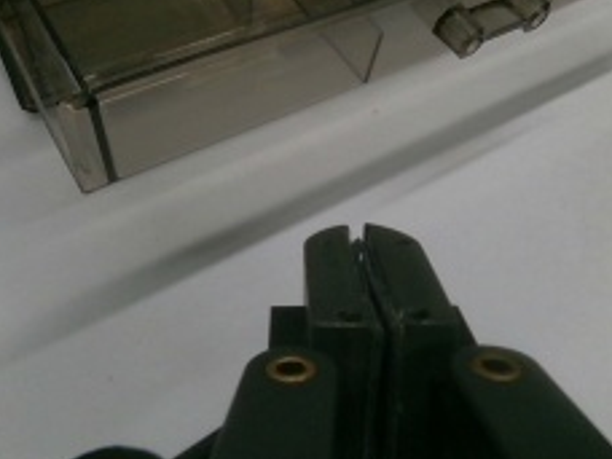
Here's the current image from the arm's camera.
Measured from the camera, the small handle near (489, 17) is 156 millimetres away.
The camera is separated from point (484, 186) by 192 millimetres.
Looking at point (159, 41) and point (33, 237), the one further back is point (159, 41).
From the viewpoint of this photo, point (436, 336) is 77 millimetres away.
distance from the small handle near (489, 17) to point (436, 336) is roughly 110 millimetres
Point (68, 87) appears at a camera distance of 115 millimetres.
